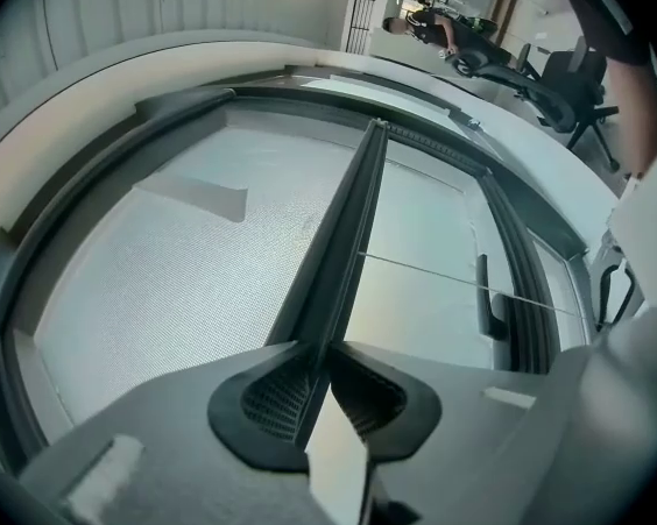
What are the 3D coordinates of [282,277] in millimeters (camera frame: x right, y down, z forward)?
(-54, 18, 204)

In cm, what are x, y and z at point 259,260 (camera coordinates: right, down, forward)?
(-8.7, -0.3, 20.9)

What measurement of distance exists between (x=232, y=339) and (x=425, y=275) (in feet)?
0.853

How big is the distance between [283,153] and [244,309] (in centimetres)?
34.1

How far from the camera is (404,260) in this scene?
0.809 feet

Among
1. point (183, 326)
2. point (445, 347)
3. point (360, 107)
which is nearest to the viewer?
point (183, 326)

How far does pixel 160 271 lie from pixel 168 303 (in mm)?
50

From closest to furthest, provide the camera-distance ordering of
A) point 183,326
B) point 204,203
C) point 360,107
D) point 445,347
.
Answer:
1. point 183,326
2. point 445,347
3. point 204,203
4. point 360,107

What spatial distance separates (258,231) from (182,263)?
11.2 cm

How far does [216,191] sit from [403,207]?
0.340m

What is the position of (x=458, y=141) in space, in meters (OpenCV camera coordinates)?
(0.330, -0.295, 0.329)

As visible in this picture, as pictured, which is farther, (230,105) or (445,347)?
(230,105)

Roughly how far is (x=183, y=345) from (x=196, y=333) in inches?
0.78

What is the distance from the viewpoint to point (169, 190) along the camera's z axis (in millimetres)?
241

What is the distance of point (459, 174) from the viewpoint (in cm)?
36.1

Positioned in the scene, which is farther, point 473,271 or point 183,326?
point 473,271

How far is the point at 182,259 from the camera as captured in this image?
18.8cm

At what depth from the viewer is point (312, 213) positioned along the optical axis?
0.859ft

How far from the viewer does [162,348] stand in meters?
0.135

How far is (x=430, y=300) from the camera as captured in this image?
0.220 m

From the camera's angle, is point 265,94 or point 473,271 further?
point 265,94

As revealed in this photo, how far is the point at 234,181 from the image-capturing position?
0.901ft

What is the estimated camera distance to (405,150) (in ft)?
1.204
